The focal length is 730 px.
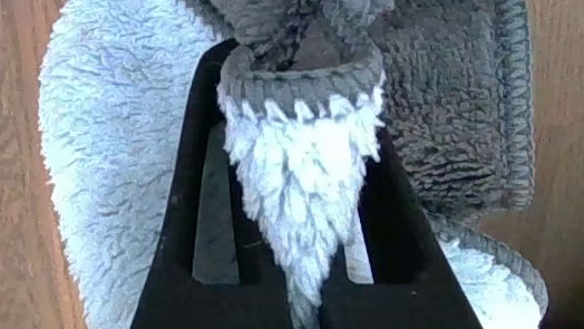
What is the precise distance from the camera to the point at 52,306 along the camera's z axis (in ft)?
1.852

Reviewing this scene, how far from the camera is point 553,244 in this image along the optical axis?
0.580 metres

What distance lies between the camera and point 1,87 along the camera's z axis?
46.9 centimetres

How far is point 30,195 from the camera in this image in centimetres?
51.3

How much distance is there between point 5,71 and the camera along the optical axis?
0.464 meters

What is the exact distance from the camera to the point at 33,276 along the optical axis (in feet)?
1.800

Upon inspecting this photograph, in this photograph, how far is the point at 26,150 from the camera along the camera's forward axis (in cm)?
49.4

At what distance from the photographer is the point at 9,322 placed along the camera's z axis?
0.569 m

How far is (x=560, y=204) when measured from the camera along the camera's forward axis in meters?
0.562
